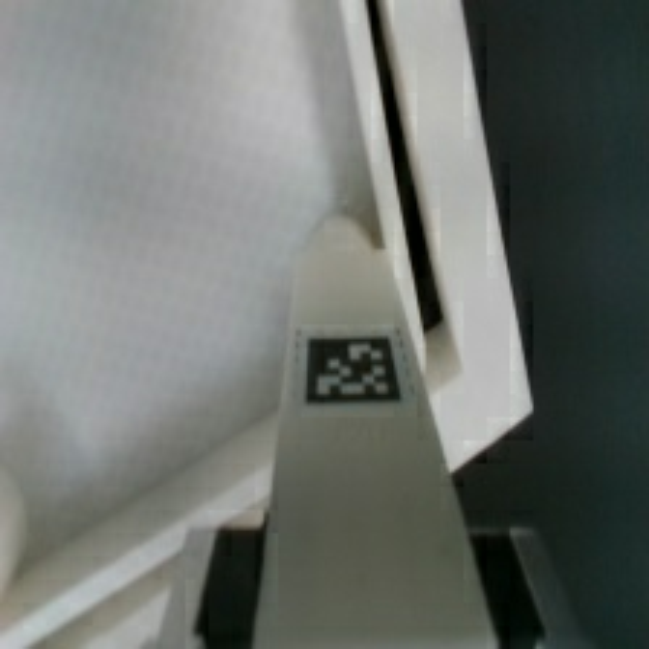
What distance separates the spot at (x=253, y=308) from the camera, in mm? 182 millimetres
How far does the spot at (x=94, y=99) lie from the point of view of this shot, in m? 0.17 metres
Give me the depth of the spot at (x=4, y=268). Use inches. 7 inches
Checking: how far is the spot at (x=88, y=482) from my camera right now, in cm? 19 centimetres
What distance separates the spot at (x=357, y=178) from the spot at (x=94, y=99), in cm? 10 centimetres
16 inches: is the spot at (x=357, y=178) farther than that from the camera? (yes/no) no
